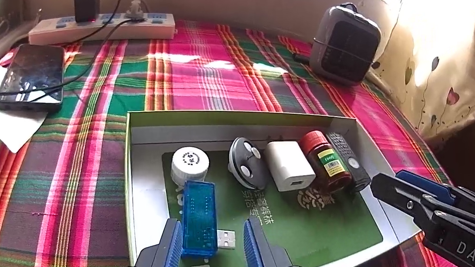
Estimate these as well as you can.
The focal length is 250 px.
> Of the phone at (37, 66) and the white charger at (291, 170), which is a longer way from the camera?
phone
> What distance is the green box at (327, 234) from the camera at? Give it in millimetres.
180
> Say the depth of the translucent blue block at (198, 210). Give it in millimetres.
157
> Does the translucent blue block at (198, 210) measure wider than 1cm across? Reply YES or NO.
YES
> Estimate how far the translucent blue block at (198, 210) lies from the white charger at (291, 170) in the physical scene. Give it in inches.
3.2
